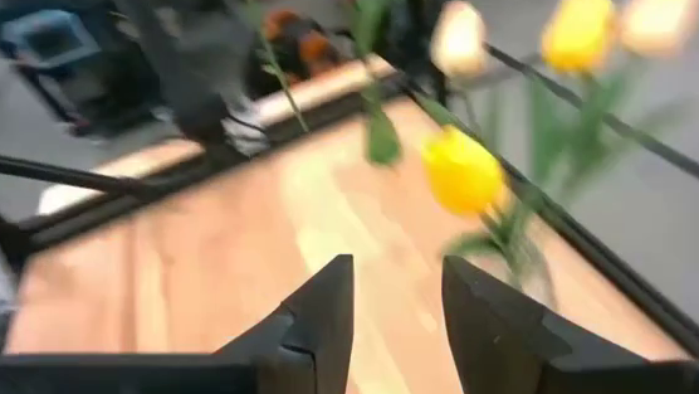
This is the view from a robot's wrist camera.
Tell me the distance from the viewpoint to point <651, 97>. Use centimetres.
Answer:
187.5
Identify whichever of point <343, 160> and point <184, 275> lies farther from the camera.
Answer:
point <343, 160>
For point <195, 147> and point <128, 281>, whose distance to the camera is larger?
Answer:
point <195, 147>
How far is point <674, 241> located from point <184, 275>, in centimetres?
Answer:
155.0
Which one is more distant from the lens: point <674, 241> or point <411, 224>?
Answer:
point <674, 241>
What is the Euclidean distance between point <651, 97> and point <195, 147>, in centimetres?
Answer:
208.2
